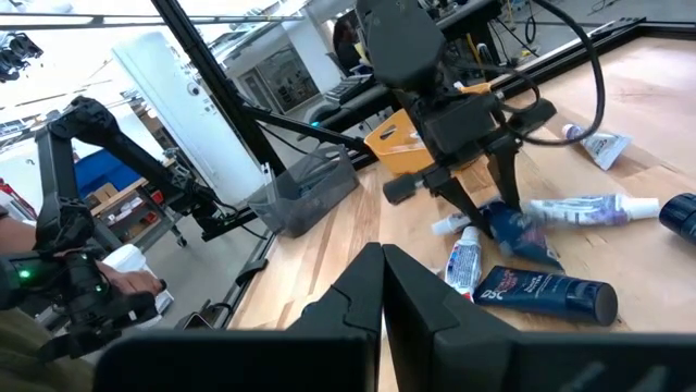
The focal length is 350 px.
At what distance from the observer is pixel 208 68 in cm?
71.7

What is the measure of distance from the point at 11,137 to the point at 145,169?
374.5 cm

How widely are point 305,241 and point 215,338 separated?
0.588m

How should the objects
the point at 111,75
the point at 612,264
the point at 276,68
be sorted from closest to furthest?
the point at 612,264, the point at 111,75, the point at 276,68

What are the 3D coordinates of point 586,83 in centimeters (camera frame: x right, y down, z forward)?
(38.5, -18.4, 56.5)

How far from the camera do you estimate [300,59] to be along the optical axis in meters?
4.655

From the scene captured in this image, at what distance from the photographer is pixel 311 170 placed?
0.754 m

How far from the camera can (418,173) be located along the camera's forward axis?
35.7cm

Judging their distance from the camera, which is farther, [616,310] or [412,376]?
[616,310]

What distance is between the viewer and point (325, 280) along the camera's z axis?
469 millimetres

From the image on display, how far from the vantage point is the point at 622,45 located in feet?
2.053

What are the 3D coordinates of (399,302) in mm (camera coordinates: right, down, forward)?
(11, 23, 79)

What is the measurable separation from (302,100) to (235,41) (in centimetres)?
109.6

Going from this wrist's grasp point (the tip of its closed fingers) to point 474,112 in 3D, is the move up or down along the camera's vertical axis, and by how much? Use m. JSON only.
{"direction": "up", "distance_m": 0.092}

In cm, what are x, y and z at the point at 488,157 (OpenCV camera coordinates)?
(14.4, -4.1, 36.2)

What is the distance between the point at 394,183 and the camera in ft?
1.172

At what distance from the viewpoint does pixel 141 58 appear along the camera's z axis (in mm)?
3455

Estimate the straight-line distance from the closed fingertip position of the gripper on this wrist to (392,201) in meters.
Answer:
0.255

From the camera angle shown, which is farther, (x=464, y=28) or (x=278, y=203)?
(x=464, y=28)

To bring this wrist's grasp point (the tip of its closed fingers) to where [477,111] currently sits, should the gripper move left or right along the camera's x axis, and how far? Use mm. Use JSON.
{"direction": "right", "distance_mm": 101}

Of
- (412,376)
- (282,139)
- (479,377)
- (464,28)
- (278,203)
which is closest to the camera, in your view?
(479,377)

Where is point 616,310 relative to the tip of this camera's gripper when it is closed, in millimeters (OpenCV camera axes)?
(168, 57, 124)

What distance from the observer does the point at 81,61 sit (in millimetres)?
3530

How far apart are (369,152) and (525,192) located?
1.391 feet

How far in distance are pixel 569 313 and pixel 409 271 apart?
0.215 meters

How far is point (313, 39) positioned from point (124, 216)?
311.1cm

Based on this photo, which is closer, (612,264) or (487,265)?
(612,264)
